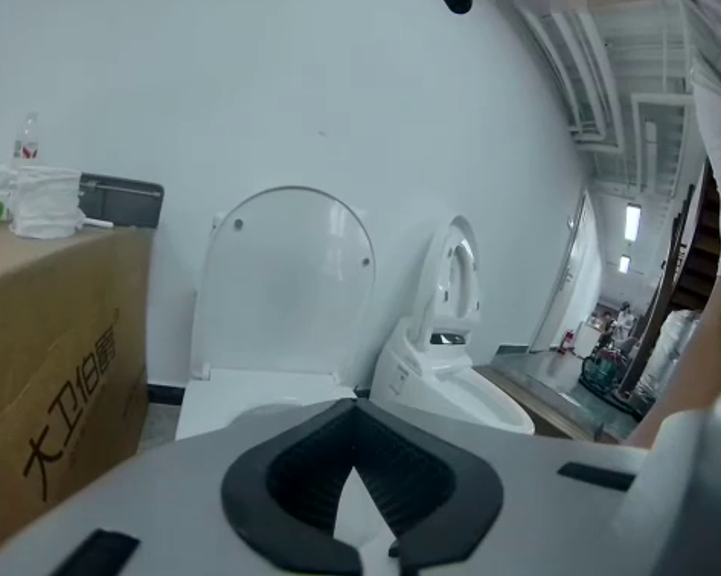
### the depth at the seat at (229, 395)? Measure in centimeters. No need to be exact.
About 36 cm

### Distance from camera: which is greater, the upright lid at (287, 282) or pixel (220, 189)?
Pixel (220, 189)

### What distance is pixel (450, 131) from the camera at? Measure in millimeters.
About 862 mm

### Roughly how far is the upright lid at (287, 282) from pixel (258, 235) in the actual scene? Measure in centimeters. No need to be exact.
About 11 cm

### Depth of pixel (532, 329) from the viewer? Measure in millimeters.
About 2152 mm

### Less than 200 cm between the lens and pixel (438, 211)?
Yes

